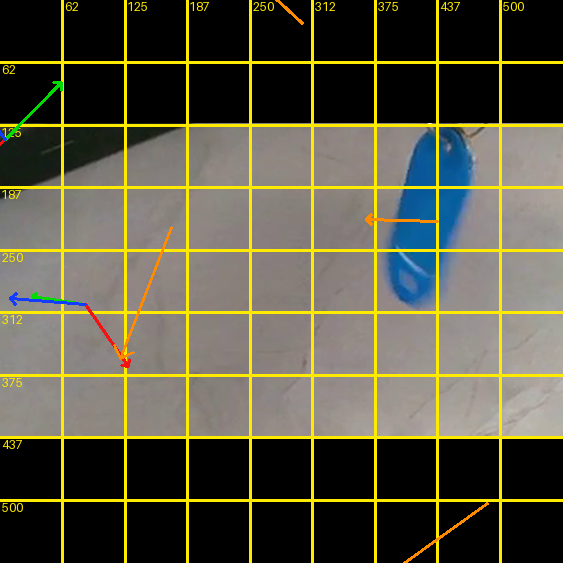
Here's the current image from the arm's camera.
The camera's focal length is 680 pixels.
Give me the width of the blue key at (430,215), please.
1.6 cm
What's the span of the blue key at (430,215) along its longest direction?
4.8 cm
